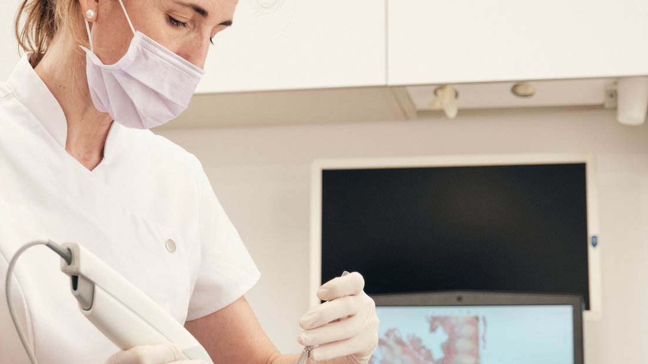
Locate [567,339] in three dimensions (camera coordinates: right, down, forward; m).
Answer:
(0.61, 0.40, 2.09)

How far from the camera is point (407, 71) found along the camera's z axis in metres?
2.10

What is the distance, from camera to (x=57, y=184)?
120 centimetres

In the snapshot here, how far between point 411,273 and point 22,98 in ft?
4.41

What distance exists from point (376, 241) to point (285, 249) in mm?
300

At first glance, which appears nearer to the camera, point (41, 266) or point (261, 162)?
point (41, 266)

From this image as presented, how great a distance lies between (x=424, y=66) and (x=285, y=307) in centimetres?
83

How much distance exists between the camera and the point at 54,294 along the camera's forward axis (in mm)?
1122

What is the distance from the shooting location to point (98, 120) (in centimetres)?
129

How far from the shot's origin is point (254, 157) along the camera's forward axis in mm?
2541

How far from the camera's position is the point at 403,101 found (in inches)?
90.3

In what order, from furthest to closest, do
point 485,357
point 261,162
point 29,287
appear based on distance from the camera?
point 261,162
point 485,357
point 29,287

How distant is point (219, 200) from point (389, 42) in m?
0.77

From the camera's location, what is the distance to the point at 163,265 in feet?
4.15

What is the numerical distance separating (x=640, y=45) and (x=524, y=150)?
1.59 ft

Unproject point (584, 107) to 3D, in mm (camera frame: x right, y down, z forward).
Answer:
(730, -207, 2407)

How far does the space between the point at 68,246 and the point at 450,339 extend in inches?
57.5

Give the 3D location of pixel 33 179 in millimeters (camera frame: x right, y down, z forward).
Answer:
(-425, -4, 1178)

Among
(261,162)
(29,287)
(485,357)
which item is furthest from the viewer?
(261,162)

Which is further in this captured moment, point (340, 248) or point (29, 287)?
point (340, 248)

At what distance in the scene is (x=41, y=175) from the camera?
1186 millimetres

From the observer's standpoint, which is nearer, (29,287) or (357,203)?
(29,287)

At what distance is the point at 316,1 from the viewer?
2.16 meters
